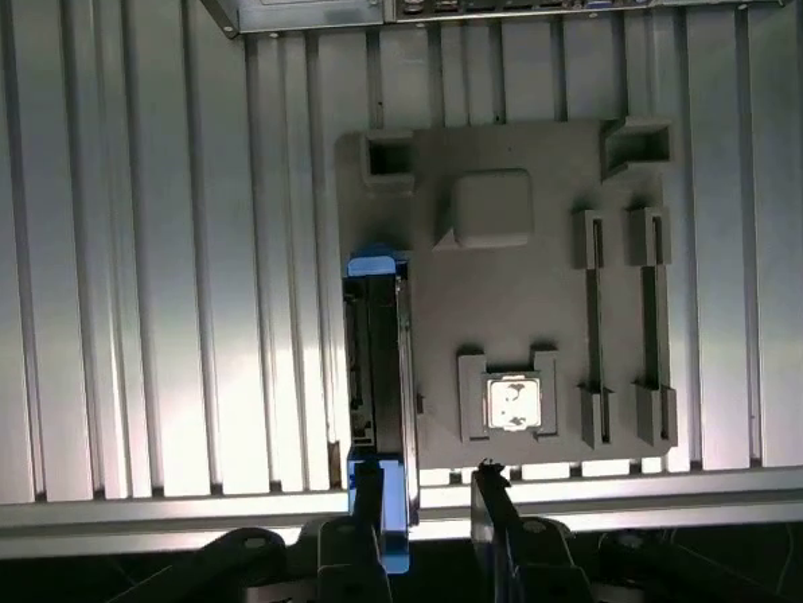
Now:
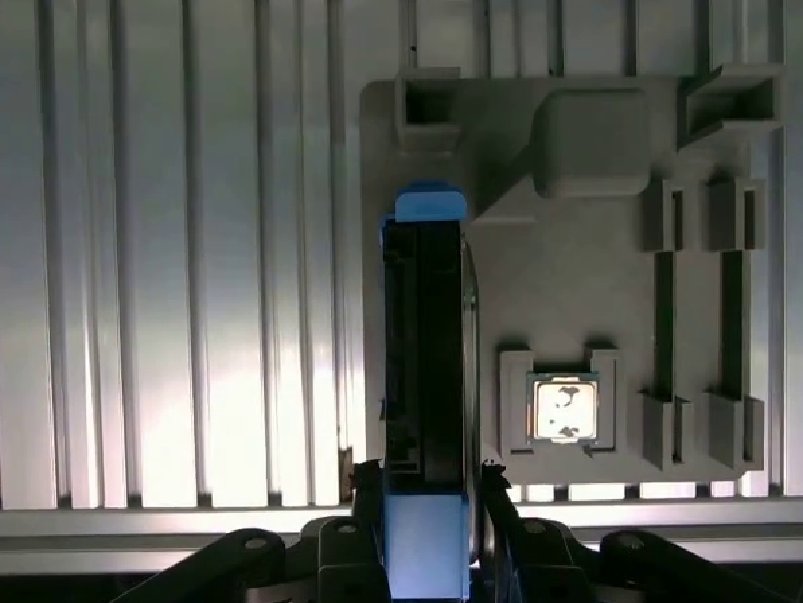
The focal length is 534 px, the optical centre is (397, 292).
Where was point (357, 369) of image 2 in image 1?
[340, 373]
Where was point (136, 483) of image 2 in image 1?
[158, 476]
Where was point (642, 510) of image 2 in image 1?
[585, 486]
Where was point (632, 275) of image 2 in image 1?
[568, 288]
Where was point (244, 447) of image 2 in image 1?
[248, 441]
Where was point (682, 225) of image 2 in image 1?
[603, 247]
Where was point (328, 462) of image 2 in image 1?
[320, 453]
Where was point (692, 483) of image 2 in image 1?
[625, 462]
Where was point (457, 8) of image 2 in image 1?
[415, 69]
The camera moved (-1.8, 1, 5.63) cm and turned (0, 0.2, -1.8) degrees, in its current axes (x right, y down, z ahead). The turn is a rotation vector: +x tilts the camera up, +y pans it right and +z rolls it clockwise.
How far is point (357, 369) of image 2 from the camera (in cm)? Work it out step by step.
Same point in image 1: (340, 373)
Lens distortion: small
Without the rotation = (340, 373) rotated by (0, -0.2, 1.8) degrees = (336, 371)
Disparity in x = 336 - 357 = -21 px
Pixels from centre = 336 - 397 = -61 px
Depth = (focal length * move right - pixels from centre * move ahead) / disparity = (534 * (-1.8) - (-61) * 5.63) / (-21) = (-961.2 - (-343.43)) / (-21) = -617.77 / (-21) = 29.4 cm
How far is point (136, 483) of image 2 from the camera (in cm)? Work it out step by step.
Same point in image 1: (158, 476)
Lens distortion: small
Without the rotation = (158, 476) rotated by (0, -0.2, 1.8) degrees = (150, 469)
Disparity in x = 150 - 136 = 14 px
Pixels from centre = 150 - 397 = -247 px
Depth = (focal length * move right - pixels from centre * move ahead) / disparity = (534 * (-1.8) - (-247) * 5.63) / 14 = (-961.2 - (-1390.61)) / 14 = 429.41 / 14 = 30.7 cm
